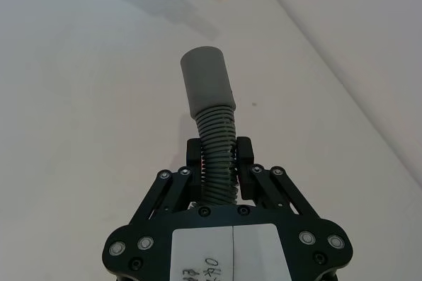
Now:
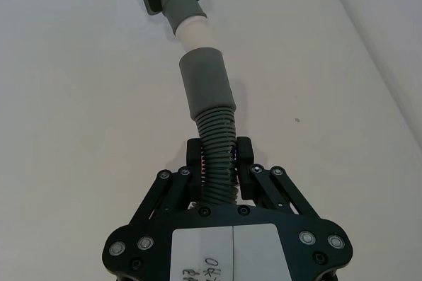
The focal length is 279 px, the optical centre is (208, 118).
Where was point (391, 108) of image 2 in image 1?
[322, 81]
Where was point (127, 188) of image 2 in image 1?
[90, 188]
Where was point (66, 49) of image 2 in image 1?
[12, 73]
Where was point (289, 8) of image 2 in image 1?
[219, 10]
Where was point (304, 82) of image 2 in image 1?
[242, 70]
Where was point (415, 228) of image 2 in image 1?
[360, 177]
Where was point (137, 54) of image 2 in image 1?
[83, 68]
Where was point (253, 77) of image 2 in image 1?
hidden
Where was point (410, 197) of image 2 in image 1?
[351, 152]
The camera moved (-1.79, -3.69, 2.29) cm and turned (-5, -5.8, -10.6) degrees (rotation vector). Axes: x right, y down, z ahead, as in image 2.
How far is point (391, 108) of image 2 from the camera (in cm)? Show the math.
Match in image 1: (322, 81)
Lens distortion: small
Corrected for the turn = (322, 81) rotated by (5, 5.8, 10.6) degrees = (366, 79)
Parallax in y = 79 - 108 = -29 px
Pixels from centre = 79 - 118 = -39 px
Depth = (focal length * move down - pixels from centre * move ahead) / parallax = (279 * (-3.69) - (-39) * 2.29) / (-29) = (-1029.51 - (-89.31)) / (-29) = -940.2 / (-29) = 32.4 cm
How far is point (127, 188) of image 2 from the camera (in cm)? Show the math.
Match in image 1: (90, 188)
Lens distortion: small
Corrected for the turn = (90, 188) rotated by (5, 5.8, 10.6) degrees = (115, 142)
Parallax in y = 142 - 188 = -46 px
Pixels from centre = 142 - 118 = 24 px
Depth = (focal length * move down - pixels from centre * move ahead) / parallax = (279 * (-3.69) - 24 * 2.29) / (-46) = (-1029.51 - 54.96) / (-46) = -1084.47 / (-46) = 23.6 cm
